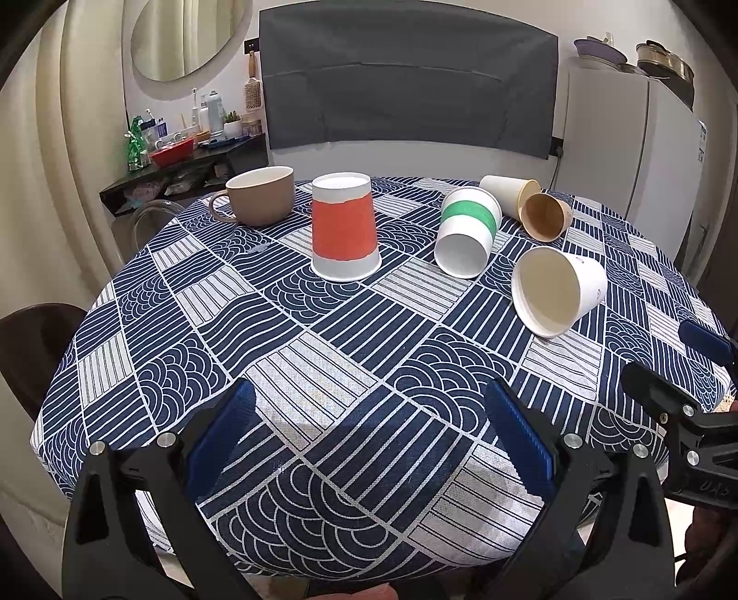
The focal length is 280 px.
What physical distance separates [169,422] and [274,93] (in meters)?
1.08

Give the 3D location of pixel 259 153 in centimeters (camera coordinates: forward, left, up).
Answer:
(88.3, 39.6, 53.9)

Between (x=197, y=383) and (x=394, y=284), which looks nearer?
(x=197, y=383)

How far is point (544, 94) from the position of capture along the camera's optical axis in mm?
753

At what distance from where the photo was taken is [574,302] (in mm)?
181

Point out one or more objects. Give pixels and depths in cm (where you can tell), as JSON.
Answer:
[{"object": "tan mug", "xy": [260, 196], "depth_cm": 33.0}, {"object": "blue patterned cloth", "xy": [323, 369], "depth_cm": 19.4}, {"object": "brown cup", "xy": [546, 217], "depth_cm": 34.7}, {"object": "green-banded white cup", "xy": [468, 231], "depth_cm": 24.3}, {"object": "orange cup", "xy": [343, 226], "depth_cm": 24.2}, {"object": "dark chair", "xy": [27, 351]}]

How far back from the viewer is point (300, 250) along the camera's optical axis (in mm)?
320

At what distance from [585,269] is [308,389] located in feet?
0.77

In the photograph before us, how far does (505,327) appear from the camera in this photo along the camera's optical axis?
222 mm

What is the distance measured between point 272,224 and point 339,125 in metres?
0.75

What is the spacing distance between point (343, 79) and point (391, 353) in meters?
1.00

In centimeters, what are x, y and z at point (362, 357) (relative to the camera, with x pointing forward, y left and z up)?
(20.2, 0.4, -4.0)

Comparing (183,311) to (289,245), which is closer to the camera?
(183,311)

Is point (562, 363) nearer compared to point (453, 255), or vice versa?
point (562, 363)

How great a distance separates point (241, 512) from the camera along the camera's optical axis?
0.369ft

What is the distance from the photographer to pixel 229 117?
0.82 metres

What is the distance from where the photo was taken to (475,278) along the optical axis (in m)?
0.28

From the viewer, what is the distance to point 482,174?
1.01 meters
